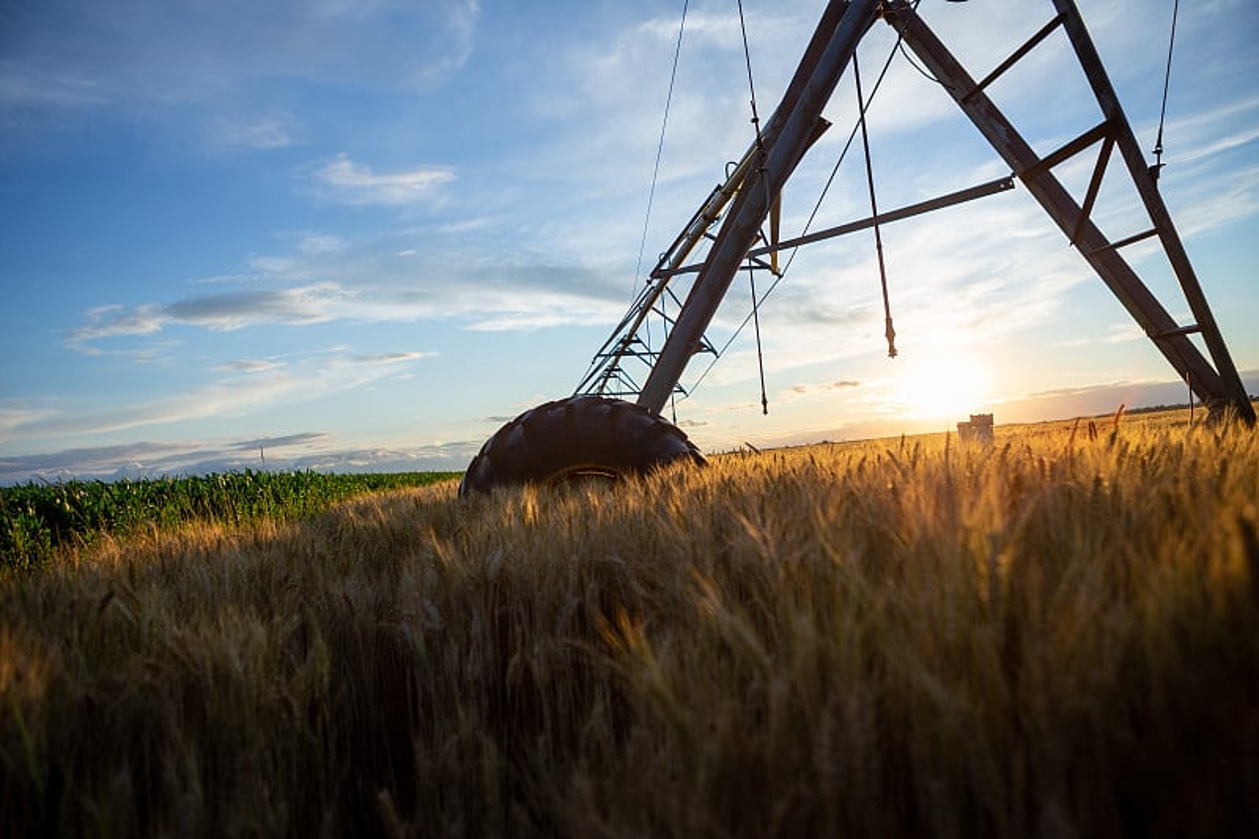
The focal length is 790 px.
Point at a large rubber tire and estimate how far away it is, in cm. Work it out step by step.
Location: (576, 444)
Endpoints: (469, 463), (680, 432)
Span in pixels = sqrt((680 - 469)^2 + (463 - 432)^2) = 213 px
True span ≈ 109.2 cm
Depth = focal length * true span / span in pixels = 790 * 109.2 / 213 = 405.0 cm
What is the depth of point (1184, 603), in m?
1.503
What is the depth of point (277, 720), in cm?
194.0
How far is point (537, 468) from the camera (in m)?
4.110
